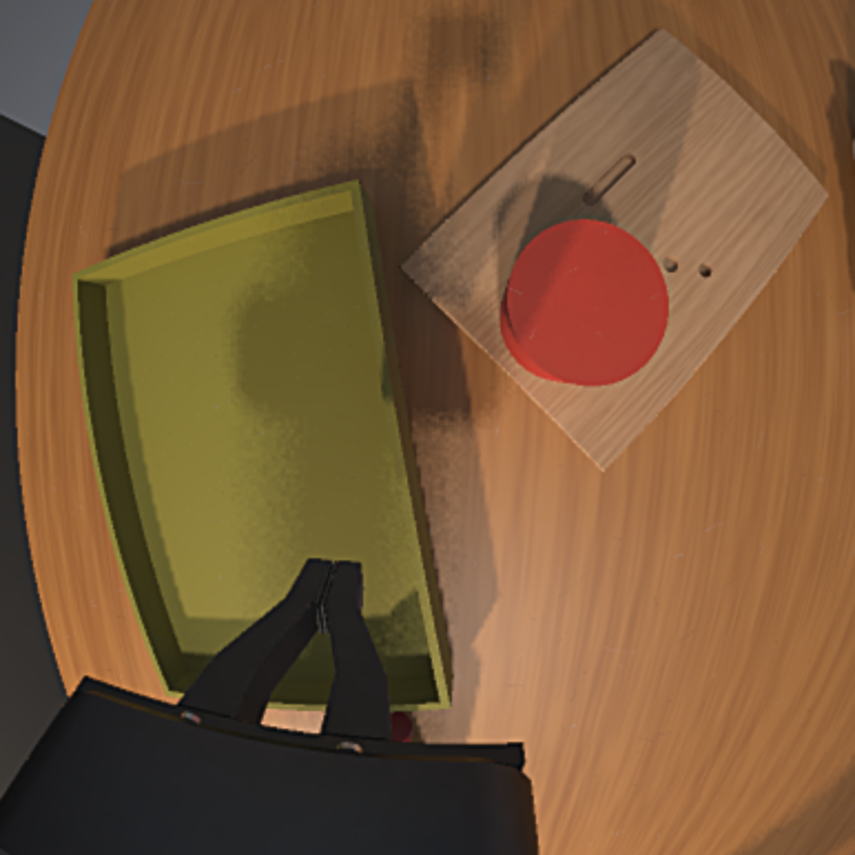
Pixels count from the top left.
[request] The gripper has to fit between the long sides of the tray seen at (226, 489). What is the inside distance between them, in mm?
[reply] approx. 140 mm
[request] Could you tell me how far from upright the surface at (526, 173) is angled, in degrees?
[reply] approx. 90 deg
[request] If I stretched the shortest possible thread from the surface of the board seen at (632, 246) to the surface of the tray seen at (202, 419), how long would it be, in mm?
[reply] approx. 7 mm
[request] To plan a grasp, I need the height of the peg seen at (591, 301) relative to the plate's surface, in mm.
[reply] approx. 49 mm
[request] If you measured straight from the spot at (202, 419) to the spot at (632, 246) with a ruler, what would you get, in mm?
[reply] approx. 185 mm
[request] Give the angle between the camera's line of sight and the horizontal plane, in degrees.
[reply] approx. 81 deg
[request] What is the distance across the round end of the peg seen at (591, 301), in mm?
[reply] approx. 49 mm
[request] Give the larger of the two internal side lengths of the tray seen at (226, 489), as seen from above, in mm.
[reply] approx. 209 mm
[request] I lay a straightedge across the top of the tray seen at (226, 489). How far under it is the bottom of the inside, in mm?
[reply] approx. 22 mm
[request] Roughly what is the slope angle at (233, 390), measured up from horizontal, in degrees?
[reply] approx. 0 deg
